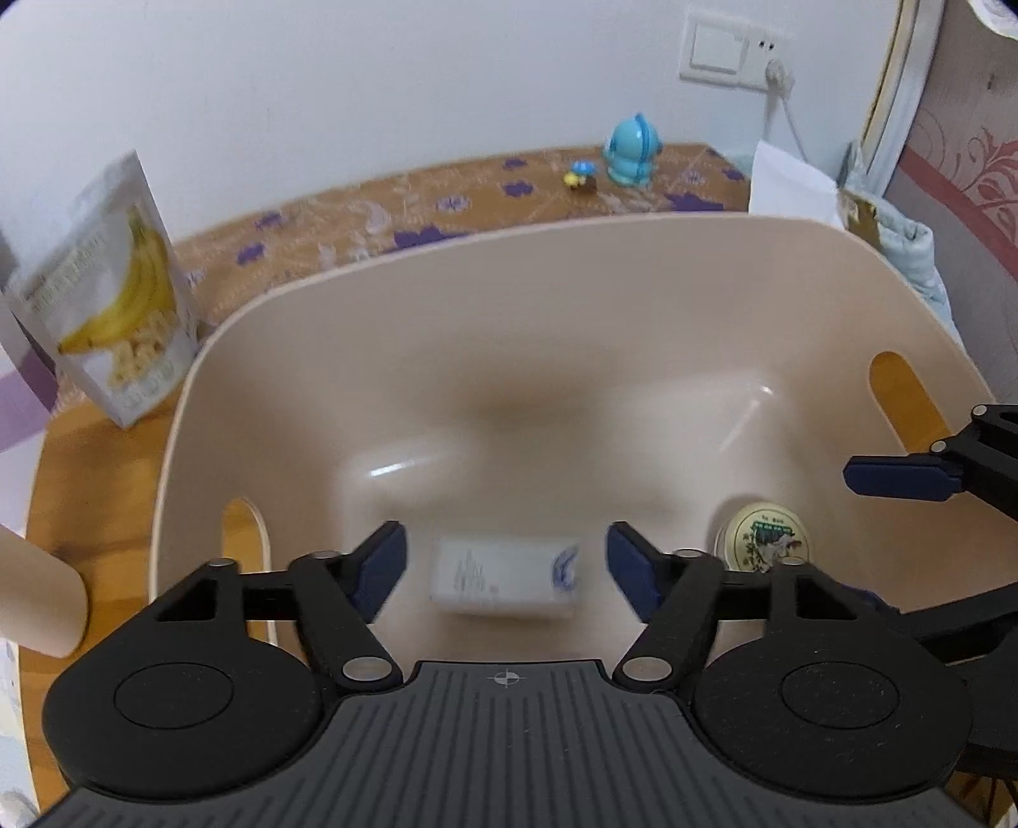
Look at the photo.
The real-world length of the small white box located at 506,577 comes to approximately 6.3 centimeters.
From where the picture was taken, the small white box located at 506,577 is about 19.6 centimeters away.
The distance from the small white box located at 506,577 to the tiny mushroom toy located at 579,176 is 34.4 centimeters.
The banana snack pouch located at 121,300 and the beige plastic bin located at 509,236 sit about 25.1 centimeters from each other.
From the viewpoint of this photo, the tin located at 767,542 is 19.2 centimeters away.
